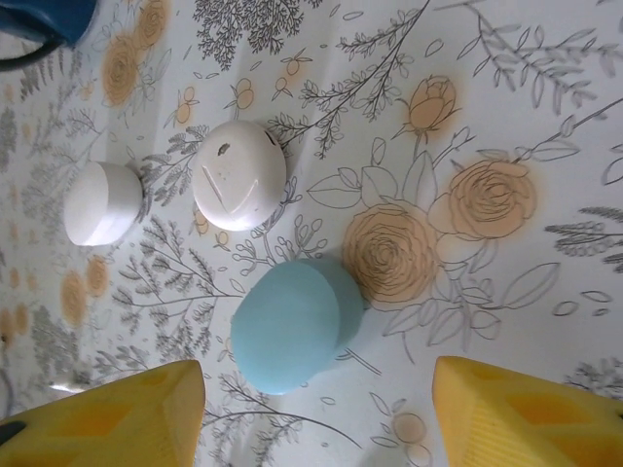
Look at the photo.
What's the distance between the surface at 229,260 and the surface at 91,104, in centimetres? roughly 17.4cm
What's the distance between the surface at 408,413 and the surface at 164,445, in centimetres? roughly 9.9cm
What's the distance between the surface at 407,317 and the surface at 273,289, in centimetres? roughly 5.1cm
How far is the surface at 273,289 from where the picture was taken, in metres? Close to 0.144m.
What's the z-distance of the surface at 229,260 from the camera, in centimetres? Looks like 19.3cm.
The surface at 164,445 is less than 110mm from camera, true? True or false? True.
